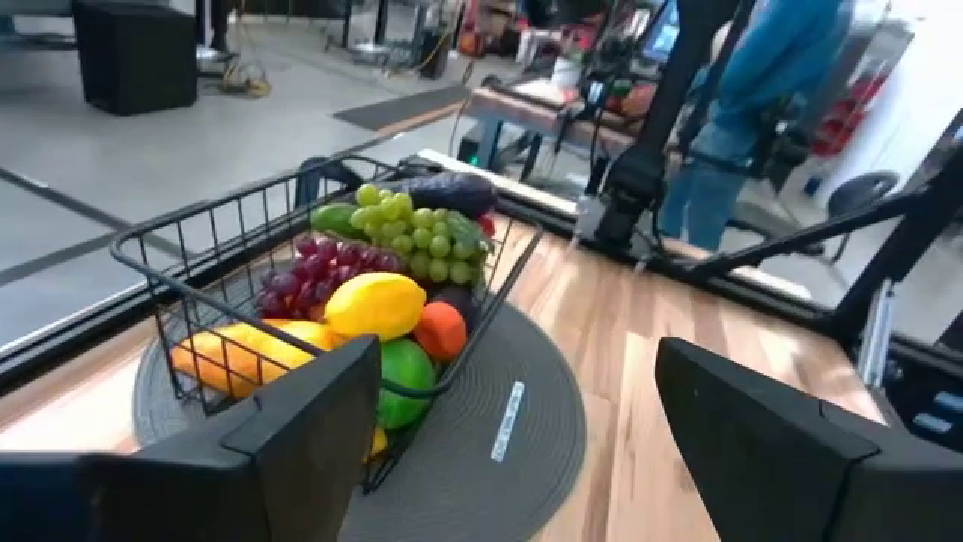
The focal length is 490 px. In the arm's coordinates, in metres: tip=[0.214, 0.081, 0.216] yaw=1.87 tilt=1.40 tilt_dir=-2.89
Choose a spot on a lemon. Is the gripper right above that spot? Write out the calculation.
Lemon: pixel (376, 301)
Where the gripper would land: below the image
Gap right in the image ≈ -0.054 m
Gap up in the image ≈ 0.182 m
Image right, in the arm's axes = (cos(yaw), sin(yaw)) = (cos(1.87), sin(1.87)) = (-0.295, 0.956)
Image up, in the arm's axes = (-sin(yaw), cos(yaw)) = (-0.956, -0.295)
Move = gap right × image right + gap up × image up = -0.054 × (-0.295, 0.956) + 0.182 × (-0.956, -0.295) = (-0.158, -0.105) m
Target = tip + move = (0.214, 0.081) + (-0.158, -0.105) = (0.056, -0.024) m
Distance to move = √((-0.158)² + (-0.105)²) = 0.190 m
Lined up (within 0.02 m)? 0.190 ≥ 0.02, so no
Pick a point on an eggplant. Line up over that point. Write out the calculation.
Eggplant: pixel (444, 191)
Where the gripper would land: below the image
Gap right in the image ≈ -0.026 m
Gap up in the image ≈ 0.332 m
Image right, in the arm's axes = (cos(yaw), sin(yaw)) = (cos(1.87), sin(1.87)) = (-0.295, 0.956)
Image up, in the arm's axes = (-sin(yaw), cos(yaw)) = (-0.956, -0.295)
Move = gap right × image right + gap up × image up = -0.026 × (-0.295, 0.956) + 0.332 × (-0.956, -0.295) = (-0.310, -0.123) m
Target = tip + move = (0.214, 0.081) + (-0.310, -0.123) = (-0.096, -0.042) m
Distance to move = √((-0.310)² + (-0.123)²) = 0.334 m
Lined up already (within 0.02 m)? 0.334 ≥ 0.02, so no
